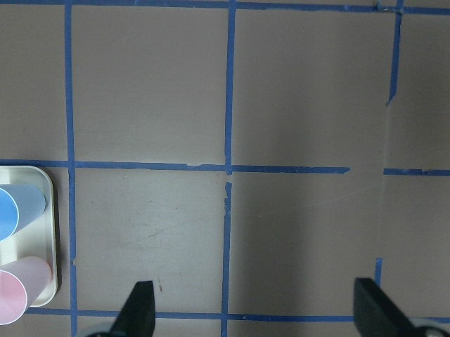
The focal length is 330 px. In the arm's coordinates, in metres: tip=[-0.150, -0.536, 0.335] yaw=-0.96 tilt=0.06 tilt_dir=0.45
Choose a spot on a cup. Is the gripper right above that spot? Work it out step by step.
Cup: at (25, 276)
Spot straight below the gripper: (235, 194)
Gap right in the picture ≈ -0.288 m
Gap up in the picture ≈ -0.097 m
Picture right, in the arm's axes = (cos(yaw), sin(yaw)) = (cos(-0.96), sin(-0.96)) = (0.574, -0.819)
Picture up, in the arm's axes = (-sin(yaw), cos(yaw)) = (0.819, 0.574)
Move = gap right × picture right + gap up × picture up = -0.288 × (0.574, -0.819) + (-0.097) × (0.819, 0.574) = (-0.245, 0.180) m
Target = tip + move = (-0.150, -0.536) + (-0.245, 0.180) = (-0.395, -0.356) m
Length of the move = √((-0.245)² + 0.180²) = 0.304 m
Lined up (within 0.02 m)? 0.304 ≥ 0.02, so no
